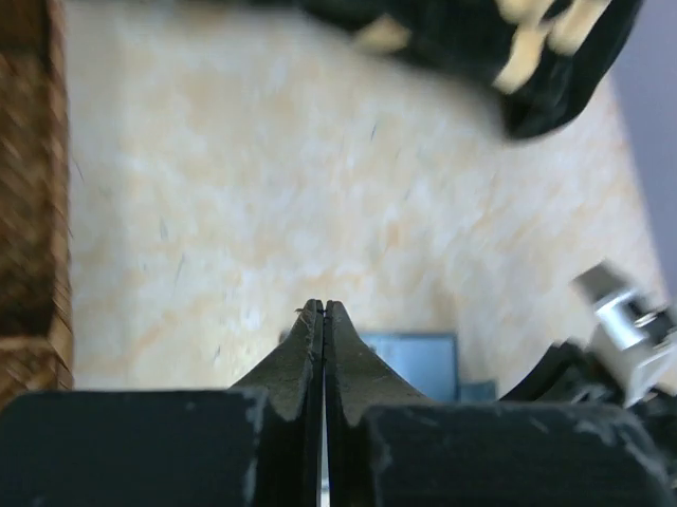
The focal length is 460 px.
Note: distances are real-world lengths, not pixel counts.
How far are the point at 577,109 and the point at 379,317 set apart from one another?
10.42 inches

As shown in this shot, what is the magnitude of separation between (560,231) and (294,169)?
1.035ft

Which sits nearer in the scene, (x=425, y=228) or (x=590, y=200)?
(x=425, y=228)

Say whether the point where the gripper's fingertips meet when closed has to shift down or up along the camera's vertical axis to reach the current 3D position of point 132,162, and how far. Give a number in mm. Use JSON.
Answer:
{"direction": "up", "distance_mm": 73}

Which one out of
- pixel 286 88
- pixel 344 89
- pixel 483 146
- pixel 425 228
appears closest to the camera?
pixel 286 88

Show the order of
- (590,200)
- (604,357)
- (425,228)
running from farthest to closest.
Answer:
(590,200), (425,228), (604,357)

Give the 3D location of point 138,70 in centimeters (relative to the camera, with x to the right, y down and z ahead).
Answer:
(-12.2, -11.2, 27.3)

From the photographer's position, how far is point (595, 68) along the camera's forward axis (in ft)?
1.271

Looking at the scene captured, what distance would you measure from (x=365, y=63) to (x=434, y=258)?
17.0 cm

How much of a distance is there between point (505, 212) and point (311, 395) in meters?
0.404

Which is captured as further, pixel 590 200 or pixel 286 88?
pixel 590 200

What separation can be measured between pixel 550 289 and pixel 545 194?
10.0 cm

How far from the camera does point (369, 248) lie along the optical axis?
34.9 cm

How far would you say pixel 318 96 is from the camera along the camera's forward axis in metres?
0.344

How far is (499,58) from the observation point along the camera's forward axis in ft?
1.103

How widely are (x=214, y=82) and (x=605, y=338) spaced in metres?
0.294

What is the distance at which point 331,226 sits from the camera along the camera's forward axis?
1.093ft

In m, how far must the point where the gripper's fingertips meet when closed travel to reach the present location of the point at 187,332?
0.147

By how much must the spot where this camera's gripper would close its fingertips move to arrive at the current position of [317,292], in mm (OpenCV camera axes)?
(-10, 8, 170)

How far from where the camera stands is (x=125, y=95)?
10.49 inches

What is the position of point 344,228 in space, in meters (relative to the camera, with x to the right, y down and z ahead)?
(0.004, -0.018, 0.339)

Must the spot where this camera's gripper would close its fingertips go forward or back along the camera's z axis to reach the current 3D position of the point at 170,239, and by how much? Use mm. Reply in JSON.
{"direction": "forward", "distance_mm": 120}

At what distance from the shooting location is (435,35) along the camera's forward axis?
1.016 feet

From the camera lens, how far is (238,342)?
0.283 meters

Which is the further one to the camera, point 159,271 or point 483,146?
point 483,146

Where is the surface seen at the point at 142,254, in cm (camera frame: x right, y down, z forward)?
(-11.3, 0.0, 25.9)

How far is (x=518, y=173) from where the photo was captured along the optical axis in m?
0.465
